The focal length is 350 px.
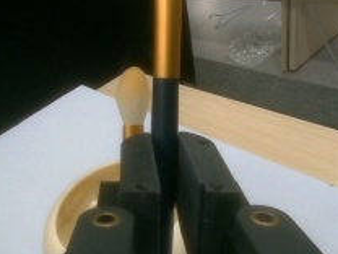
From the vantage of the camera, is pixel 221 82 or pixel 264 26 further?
pixel 264 26

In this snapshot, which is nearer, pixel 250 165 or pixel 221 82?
pixel 250 165

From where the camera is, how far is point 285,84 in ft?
5.36

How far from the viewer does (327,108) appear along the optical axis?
4.995ft

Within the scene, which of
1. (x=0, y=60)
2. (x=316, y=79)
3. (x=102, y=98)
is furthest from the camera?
(x=316, y=79)

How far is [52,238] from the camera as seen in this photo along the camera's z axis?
0.19 meters

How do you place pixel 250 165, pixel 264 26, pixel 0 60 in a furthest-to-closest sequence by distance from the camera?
1. pixel 264 26
2. pixel 0 60
3. pixel 250 165

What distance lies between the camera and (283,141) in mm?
403

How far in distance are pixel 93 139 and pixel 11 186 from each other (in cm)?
11.2

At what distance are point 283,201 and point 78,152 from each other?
0.776 ft

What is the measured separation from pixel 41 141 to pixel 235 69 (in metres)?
1.46

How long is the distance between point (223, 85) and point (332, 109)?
52.4 centimetres

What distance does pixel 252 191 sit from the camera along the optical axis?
327 millimetres

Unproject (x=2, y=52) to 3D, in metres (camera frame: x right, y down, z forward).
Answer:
(-0.348, -0.155, 0.710)

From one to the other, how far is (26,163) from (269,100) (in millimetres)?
1417

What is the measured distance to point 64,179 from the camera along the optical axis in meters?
0.39

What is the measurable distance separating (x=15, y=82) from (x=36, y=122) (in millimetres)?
307

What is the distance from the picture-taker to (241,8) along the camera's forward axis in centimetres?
236.8

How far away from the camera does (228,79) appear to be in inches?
71.71

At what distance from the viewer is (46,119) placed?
0.50 m

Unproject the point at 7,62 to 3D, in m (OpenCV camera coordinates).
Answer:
(-0.344, -0.137, 0.724)

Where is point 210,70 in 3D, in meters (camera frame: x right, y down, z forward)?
(0.211, -0.292, 1.888)

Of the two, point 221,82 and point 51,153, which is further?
point 221,82
